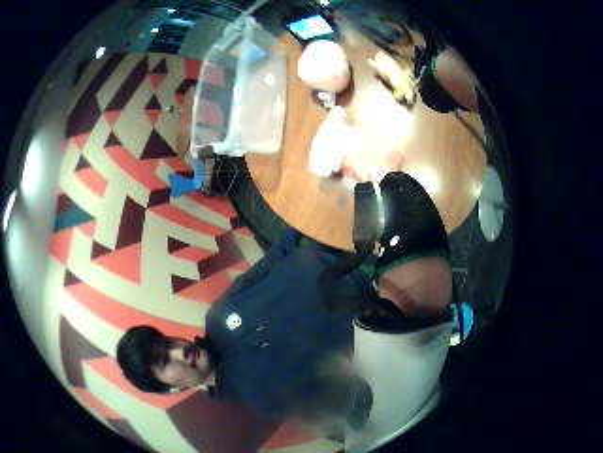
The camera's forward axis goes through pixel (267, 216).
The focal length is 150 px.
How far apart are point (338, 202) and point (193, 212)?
1971 mm

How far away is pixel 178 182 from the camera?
164.7 cm

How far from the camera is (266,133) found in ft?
1.092

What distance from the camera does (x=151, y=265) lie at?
1.078m

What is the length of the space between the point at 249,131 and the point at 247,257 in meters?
1.514

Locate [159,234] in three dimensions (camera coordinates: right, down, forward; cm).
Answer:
(-120.5, 20.5, 138.5)

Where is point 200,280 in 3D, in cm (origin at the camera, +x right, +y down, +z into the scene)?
(-60.2, 57.4, 117.9)

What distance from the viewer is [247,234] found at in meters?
1.992

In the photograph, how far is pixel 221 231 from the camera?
6.065ft

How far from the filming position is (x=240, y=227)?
2.057 m

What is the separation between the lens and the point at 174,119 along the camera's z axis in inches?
70.34

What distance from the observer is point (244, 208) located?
2.147m

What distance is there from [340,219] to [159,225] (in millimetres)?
1854

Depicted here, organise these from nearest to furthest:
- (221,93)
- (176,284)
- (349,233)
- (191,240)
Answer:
(349,233)
(221,93)
(176,284)
(191,240)

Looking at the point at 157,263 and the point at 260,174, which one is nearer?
the point at 260,174

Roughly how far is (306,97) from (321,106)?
6.1 centimetres

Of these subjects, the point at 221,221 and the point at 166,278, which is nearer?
the point at 166,278

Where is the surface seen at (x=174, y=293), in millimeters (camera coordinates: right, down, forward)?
(-751, 621, 962)

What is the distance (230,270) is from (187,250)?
0.518m

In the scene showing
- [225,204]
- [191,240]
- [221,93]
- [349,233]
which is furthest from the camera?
[225,204]

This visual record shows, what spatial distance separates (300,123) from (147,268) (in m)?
1.524

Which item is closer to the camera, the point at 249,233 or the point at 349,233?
the point at 349,233

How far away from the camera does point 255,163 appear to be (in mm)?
481
